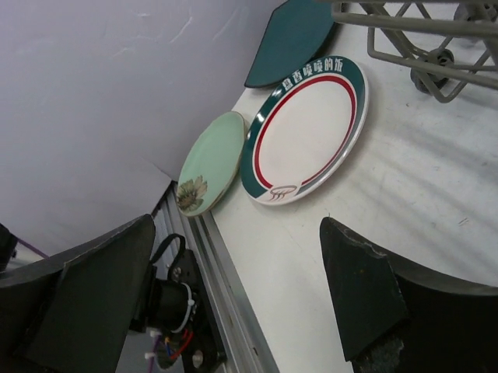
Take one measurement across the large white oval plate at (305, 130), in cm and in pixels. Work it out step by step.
Real size: about 19.2 cm
Opposite edges: (252, 198), (355, 65)
Size in pixels = sqrt((355 - 252)^2 + (198 - 65)^2) = 168 px
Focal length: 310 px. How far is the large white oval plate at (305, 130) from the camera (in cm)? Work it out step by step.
Distance = focal length * real size / size in pixels = 310 * 19.2 / 168 = 35.4 cm
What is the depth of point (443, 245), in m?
0.22
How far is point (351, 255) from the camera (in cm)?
10.8
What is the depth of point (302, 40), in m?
0.45
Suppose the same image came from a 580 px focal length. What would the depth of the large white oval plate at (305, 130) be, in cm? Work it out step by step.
Distance = focal length * real size / size in pixels = 580 * 19.2 / 168 = 66.3 cm
